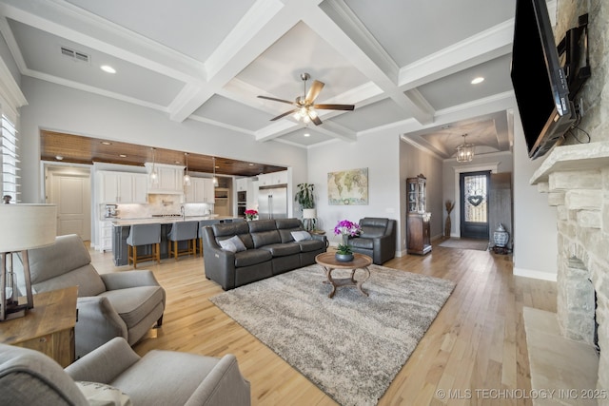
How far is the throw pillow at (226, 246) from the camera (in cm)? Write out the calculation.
Endpoints: (219, 245), (235, 245)
True size ≈ 25.1 cm
Apparent size = 235 - 219 = 16 px
Focal length ≈ 230 px
Distance from the camera = focal length * true size / apparent size = 230 * 25.1 / 16 = 360.8 cm
